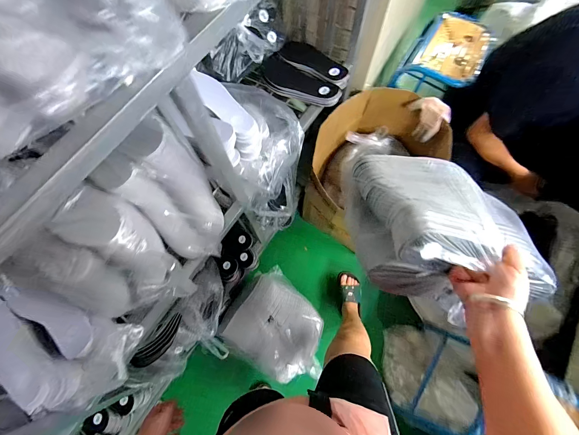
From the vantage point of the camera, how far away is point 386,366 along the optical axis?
1.039 meters

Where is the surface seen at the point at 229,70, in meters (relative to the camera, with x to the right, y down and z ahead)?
(-0.166, -0.404, 0.744)

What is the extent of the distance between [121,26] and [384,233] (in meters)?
0.372

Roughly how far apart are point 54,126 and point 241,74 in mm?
606

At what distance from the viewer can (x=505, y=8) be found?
1230mm

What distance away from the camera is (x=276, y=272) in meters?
1.005

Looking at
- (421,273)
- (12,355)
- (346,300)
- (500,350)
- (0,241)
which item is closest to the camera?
(0,241)

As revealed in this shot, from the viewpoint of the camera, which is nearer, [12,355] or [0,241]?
[0,241]

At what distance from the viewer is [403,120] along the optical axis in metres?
1.041

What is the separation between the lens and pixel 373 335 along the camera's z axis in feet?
3.780

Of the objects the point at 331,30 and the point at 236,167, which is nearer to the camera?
the point at 236,167

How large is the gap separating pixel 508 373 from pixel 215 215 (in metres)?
0.528

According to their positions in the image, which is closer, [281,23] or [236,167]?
[236,167]

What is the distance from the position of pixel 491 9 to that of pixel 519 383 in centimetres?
169.3

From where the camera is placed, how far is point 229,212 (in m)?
0.644

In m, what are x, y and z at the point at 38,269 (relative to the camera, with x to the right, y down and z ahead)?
(-0.347, 0.071, 0.373)

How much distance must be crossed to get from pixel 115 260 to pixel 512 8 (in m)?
1.817

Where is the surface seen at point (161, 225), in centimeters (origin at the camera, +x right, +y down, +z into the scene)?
(-23.4, 1.4, 49.5)

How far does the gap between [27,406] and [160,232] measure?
0.330m

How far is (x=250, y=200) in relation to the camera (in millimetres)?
655

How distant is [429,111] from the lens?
927mm

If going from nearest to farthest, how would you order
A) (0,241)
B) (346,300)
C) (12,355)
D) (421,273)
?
1. (0,241)
2. (421,273)
3. (12,355)
4. (346,300)

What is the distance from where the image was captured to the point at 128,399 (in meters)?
0.803
